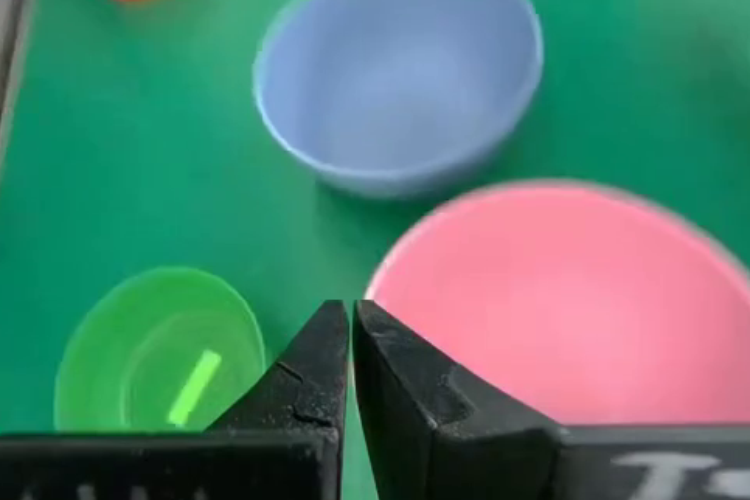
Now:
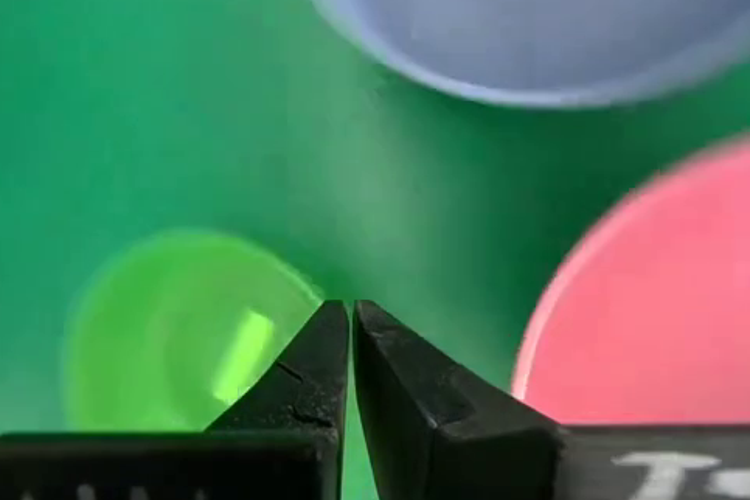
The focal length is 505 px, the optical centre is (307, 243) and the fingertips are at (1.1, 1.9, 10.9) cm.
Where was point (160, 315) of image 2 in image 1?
[135, 348]
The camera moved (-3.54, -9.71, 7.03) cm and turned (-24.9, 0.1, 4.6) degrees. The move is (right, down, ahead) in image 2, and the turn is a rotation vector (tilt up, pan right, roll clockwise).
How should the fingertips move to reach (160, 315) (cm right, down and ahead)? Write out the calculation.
In image 1: (135, 348)
Lens distortion: small
Without the rotation = (135, 348) rotated by (24.9, -0.1, -4.6) degrees = (134, 139)
Disparity in y = 139 - 315 = -176 px
Pixels from centre = 139 - 243 = -104 px
Depth = (focal length * move down - pixels from centre * move ahead) / disparity = (505 * (-9.71) - (-104) * 7.03) / (-176) = (-4903.55 - (-731.12)) / (-176) = -4172.43 / (-176) = 23.7 cm
Right of the camera = (x - centre x) * depth / focal length = (160 - 307) * 23.7 / 505 = -6.9 cm
Down from the camera = (y - centre y) * depth / focal length = (315 - 243) * 23.7 / 505 = 3.4 cm
From the fingertips = (right, down, depth) - fingertips = (-6.9, 3.4, 23.7) - (1.1, 1.9, 10.9) = (-8.0, 1.5, 12.8) cm
Between the fingers? no
